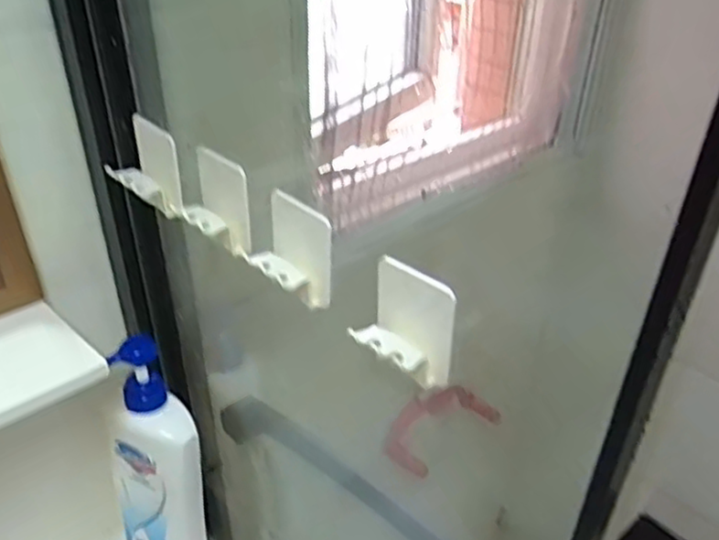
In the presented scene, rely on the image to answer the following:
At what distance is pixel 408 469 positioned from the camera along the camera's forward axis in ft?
3.496

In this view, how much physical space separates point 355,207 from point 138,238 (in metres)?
0.288

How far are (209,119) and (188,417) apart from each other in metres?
0.273

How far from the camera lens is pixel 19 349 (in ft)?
1.724

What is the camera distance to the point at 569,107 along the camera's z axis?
1.086m

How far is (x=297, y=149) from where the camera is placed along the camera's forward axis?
0.696 metres

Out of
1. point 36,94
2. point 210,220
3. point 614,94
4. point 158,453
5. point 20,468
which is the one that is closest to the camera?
point 210,220

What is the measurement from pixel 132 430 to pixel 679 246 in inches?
20.15

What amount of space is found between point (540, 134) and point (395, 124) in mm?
256

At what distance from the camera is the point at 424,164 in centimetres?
87.7

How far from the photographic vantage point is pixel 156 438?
599 millimetres

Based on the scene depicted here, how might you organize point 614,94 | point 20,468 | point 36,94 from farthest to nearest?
1. point 614,94
2. point 20,468
3. point 36,94

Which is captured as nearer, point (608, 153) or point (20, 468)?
point (20, 468)

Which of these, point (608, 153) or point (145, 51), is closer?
point (145, 51)

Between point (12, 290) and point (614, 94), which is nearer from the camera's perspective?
point (12, 290)

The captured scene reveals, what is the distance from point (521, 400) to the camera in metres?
1.034

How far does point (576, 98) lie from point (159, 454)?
82.4 centimetres

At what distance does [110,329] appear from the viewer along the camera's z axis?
620 mm

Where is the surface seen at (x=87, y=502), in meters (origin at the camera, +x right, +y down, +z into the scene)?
(-0.273, 0.237, 0.683)

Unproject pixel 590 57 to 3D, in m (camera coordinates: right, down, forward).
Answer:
(0.354, -0.322, 1.034)

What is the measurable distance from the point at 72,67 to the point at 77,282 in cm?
17.5

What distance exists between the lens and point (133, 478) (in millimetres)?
638

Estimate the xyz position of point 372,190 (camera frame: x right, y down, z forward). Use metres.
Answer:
(0.018, -0.093, 0.820)
